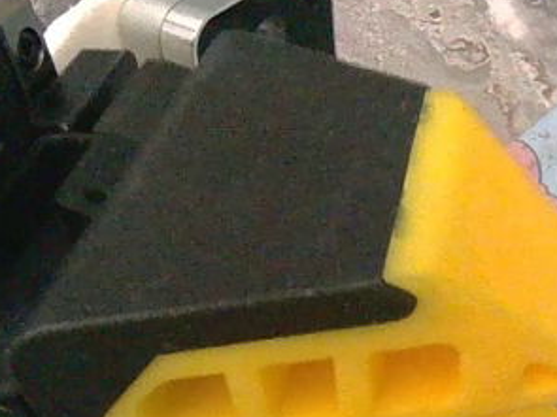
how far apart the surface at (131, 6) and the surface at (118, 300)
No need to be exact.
About 11 centimeters.
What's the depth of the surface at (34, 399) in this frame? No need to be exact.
The surface at (34, 399) sits about 7 centimeters away.
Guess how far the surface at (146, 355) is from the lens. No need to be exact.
Approximately 7 centimeters.
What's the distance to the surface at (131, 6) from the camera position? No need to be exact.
Roughly 16 centimeters from the viewpoint.
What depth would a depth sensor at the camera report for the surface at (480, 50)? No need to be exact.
The surface at (480, 50) sits about 34 centimeters away.
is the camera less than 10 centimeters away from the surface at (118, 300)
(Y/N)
Y
